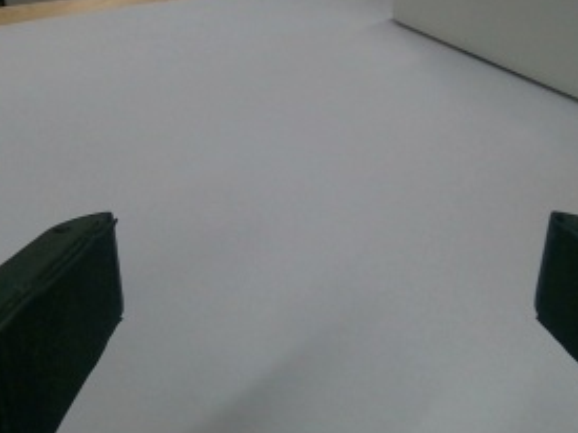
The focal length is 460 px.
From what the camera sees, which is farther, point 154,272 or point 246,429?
point 154,272

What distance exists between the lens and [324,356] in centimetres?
16.6

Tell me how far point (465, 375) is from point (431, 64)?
0.28m

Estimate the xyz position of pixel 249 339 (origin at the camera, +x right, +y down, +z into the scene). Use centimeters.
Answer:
(-1.5, 4.5, 16.8)

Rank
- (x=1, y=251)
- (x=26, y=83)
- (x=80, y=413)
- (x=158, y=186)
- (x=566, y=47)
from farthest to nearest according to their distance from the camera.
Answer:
(x=566, y=47) > (x=26, y=83) > (x=158, y=186) > (x=1, y=251) > (x=80, y=413)

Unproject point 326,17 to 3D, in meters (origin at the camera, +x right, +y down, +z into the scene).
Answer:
(0.036, -0.189, 0.428)

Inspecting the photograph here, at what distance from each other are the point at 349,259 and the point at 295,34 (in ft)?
0.84

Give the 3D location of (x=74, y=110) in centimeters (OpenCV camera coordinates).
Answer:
(-12.6, -6.2, 26.3)

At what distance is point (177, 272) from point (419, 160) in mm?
158

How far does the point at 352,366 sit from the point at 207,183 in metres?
0.11

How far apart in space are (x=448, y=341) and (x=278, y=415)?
0.240 feet

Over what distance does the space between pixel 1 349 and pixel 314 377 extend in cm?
11.8

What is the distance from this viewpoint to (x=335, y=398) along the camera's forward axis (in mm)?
156

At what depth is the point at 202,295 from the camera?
0.18 m

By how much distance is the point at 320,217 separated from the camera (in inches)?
8.71

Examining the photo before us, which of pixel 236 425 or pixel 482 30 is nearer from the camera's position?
pixel 236 425

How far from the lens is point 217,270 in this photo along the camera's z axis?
0.621 feet

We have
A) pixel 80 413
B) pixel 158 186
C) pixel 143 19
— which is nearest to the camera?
pixel 80 413

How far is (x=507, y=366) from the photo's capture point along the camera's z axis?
0.17m

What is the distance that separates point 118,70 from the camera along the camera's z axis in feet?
1.00

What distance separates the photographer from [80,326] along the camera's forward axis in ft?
0.26

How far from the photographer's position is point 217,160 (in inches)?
9.64

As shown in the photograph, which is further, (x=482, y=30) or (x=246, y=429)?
(x=482, y=30)
